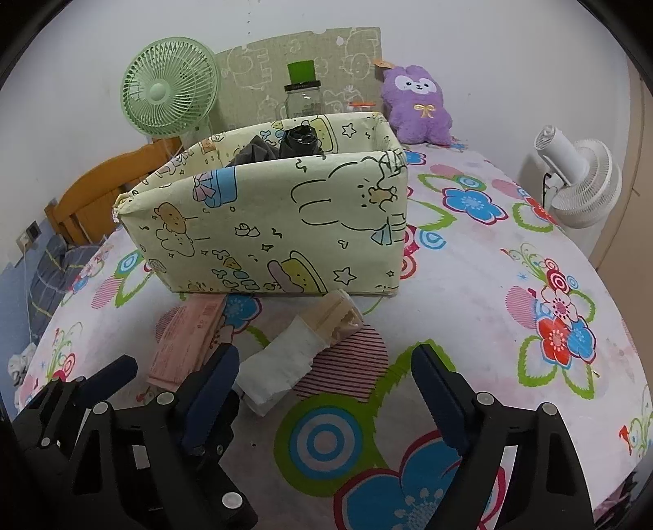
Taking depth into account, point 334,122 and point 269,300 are 17.8 centimetres apart.
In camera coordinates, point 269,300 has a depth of 18.1 centimetres.
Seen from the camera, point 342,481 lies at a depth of 9.1 centimetres.
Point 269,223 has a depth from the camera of 13.2 centimetres.
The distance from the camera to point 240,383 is 12.0 centimetres.
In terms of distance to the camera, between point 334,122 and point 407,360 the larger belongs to point 334,122.
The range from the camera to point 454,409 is 6.6 centimetres.
